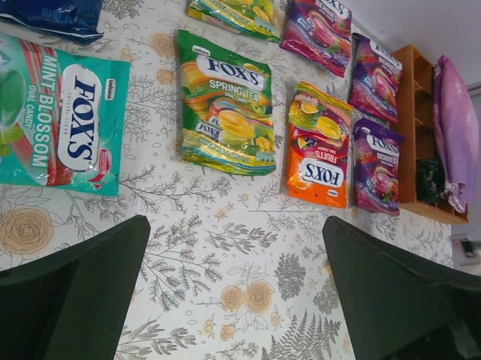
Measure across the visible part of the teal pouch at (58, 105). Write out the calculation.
True size ≈ 12.0 cm
Edge pixels: (51, 186), (64, 53)
Apparent size = √((64 − 51)² + (186 − 53)²) = 134 px
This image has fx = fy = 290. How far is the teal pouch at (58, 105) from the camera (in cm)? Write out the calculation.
Distance = focal length × true size ÷ apparent size = 290 × 12.0 ÷ 134 = 26.0 cm
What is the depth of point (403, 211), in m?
0.604
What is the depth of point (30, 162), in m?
0.231
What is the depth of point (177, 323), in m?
0.307
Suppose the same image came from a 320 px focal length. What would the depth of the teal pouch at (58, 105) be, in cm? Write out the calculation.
Distance = focal length × true size ÷ apparent size = 320 × 12.0 ÷ 134 = 28.7 cm
